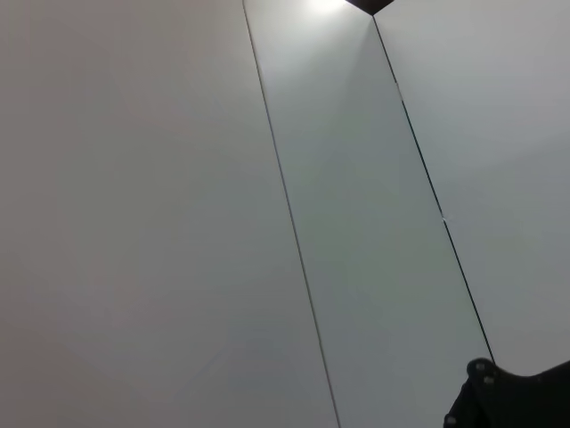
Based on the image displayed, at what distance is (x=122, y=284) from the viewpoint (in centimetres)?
44.7

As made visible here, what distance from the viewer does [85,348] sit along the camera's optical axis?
405mm

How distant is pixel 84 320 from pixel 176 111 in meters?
0.250

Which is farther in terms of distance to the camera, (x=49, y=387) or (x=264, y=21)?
(x=264, y=21)

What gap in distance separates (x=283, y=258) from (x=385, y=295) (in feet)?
0.616

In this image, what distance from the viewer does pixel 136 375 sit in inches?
16.76

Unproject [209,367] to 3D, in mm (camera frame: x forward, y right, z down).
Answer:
(475, -60, 132)

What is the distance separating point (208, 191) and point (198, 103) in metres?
0.108

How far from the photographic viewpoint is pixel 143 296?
17.99 inches

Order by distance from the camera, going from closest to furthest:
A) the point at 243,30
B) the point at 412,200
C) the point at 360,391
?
the point at 360,391 < the point at 243,30 < the point at 412,200

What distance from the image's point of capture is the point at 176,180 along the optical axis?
1.749 feet

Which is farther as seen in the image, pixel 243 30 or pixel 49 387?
pixel 243 30

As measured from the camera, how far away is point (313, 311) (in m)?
0.603

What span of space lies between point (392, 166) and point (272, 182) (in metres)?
0.314

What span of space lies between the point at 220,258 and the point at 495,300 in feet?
1.746

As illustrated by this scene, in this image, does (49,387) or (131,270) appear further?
(131,270)

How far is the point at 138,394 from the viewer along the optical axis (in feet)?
1.381

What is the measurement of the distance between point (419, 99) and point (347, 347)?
56.0 cm

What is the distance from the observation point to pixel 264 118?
0.681 meters

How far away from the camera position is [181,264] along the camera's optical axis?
497mm

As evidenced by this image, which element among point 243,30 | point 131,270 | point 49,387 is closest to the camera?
point 49,387

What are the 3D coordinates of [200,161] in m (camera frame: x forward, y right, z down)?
(0.568, -0.082, -0.057)

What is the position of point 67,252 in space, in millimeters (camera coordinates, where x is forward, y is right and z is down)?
(424, -164, 28)
